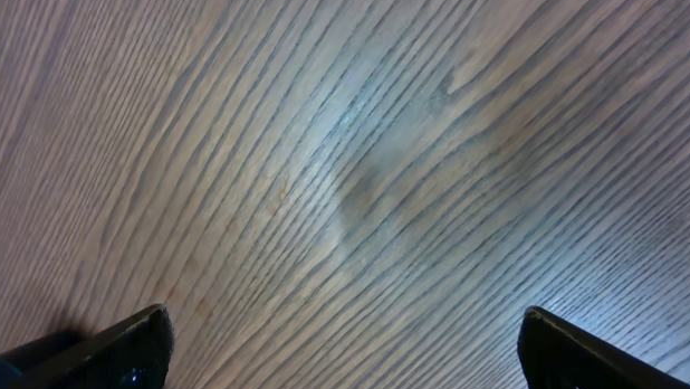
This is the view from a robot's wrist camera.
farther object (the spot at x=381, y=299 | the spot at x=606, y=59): The spot at x=381, y=299.
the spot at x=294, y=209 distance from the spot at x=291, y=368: 10 cm.
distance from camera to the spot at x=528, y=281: 18 cm.
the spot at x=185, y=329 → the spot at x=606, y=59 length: 28 cm.
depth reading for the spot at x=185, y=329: 24 cm.
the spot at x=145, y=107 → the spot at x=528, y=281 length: 23 cm.
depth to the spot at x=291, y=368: 23 cm.
